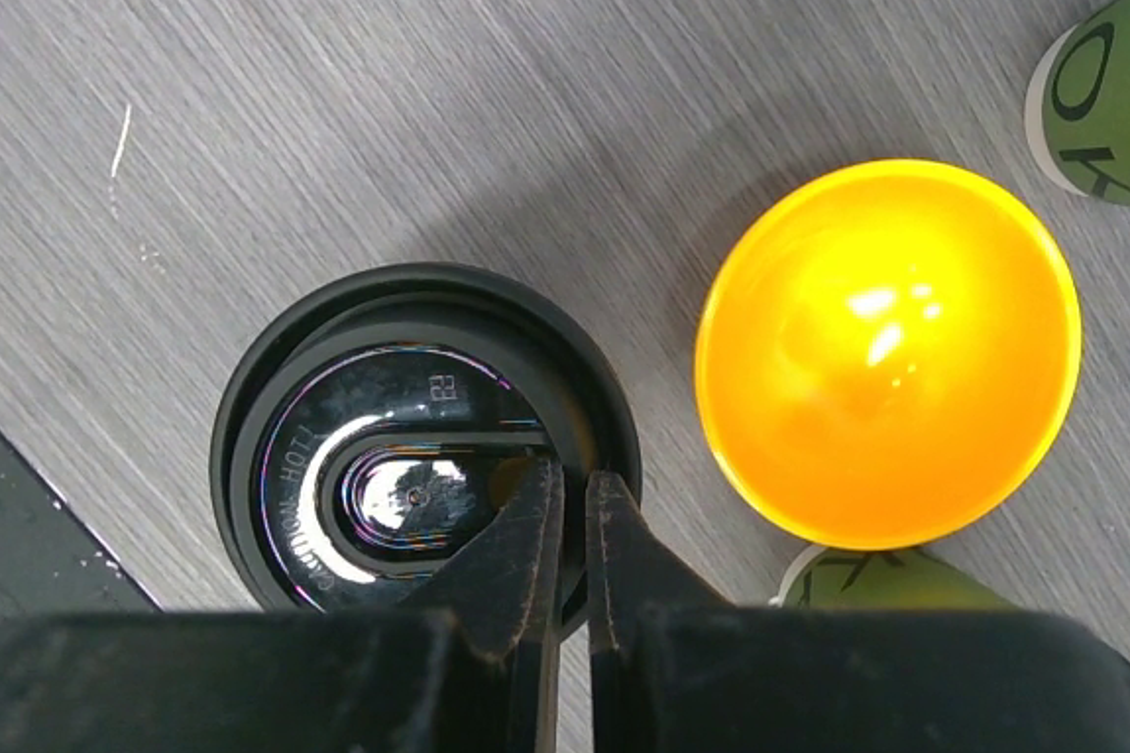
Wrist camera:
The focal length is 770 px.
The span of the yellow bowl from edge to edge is 4.3 inches.
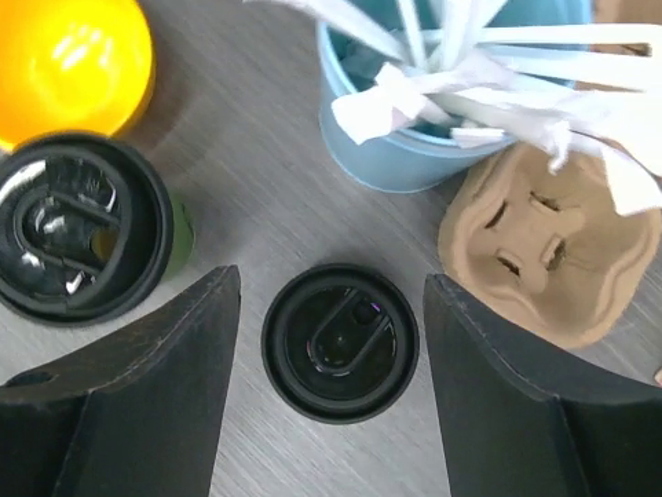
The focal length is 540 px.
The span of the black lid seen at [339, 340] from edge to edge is 3.4 inches.
